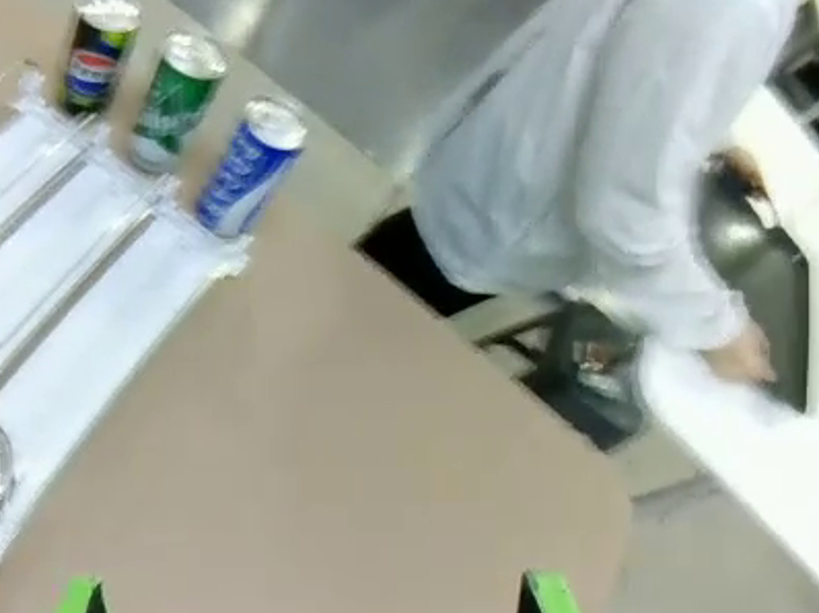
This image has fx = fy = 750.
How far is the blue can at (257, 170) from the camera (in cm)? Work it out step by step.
Real span ~ 4.4 cm
Endpoints: (228, 156), (279, 182)
Span in pixels = sqrt((279 - 228)**2 + (182 - 156)**2) = 57 px
Distance from the camera = focal length * real span / span in pixels = 750 * 4.4 / 57 = 57.9 cm
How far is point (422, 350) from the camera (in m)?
0.680
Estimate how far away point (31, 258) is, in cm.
53.9
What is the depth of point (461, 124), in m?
0.949
